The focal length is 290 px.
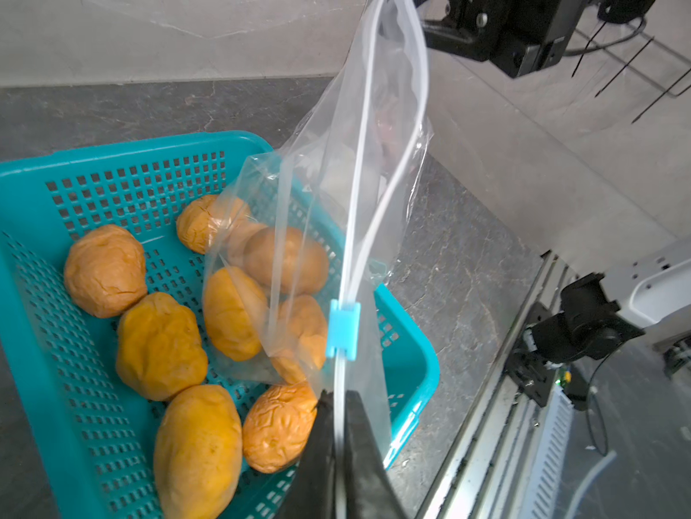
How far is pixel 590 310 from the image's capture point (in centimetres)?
40.1

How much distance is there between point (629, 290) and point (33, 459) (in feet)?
2.012

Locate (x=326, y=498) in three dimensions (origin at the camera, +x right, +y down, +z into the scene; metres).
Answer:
(-0.004, 0.046, 0.062)

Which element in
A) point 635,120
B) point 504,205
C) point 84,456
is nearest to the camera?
point 84,456

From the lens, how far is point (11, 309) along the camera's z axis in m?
0.179

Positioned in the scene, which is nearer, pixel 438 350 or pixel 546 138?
pixel 438 350

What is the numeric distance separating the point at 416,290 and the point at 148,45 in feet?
1.975

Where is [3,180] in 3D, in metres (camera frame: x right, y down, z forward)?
(-0.270, -0.058, 0.221)

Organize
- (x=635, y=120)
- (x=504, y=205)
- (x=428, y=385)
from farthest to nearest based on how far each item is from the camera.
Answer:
(x=504, y=205) > (x=635, y=120) > (x=428, y=385)

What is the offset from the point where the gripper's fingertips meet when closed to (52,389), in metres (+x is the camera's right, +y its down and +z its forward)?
(-0.168, 0.023, 0.070)

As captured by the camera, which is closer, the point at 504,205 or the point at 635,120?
the point at 635,120

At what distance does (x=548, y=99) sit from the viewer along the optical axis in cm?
61.3

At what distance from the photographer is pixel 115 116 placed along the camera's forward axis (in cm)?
42.2

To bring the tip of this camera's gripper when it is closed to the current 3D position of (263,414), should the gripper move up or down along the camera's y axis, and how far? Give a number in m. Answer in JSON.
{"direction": "down", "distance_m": 0.076}

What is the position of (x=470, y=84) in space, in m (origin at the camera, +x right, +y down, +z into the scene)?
(0.304, -0.398, 0.697)

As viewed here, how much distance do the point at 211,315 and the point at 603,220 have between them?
78.3cm

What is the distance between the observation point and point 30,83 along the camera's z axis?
1.346ft

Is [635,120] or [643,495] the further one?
[635,120]

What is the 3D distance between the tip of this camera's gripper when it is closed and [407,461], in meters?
0.293

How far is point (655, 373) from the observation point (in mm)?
603

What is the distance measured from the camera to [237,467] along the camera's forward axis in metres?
0.229

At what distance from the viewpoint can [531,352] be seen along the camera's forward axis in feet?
1.586

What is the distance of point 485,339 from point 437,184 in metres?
0.358

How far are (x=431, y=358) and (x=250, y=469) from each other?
191 millimetres

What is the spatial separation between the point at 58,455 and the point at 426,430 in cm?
33.5

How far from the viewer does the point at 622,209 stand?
0.607 meters

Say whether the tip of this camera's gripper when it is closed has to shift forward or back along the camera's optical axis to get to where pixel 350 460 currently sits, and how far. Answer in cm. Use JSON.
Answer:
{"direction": "back", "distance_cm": 2.6}
